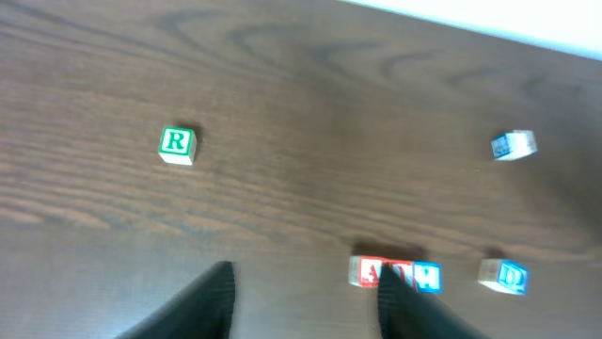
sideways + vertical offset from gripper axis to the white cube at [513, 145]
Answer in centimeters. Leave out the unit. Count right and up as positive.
(27.4, -7.3)
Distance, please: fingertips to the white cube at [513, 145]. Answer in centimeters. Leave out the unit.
41.3
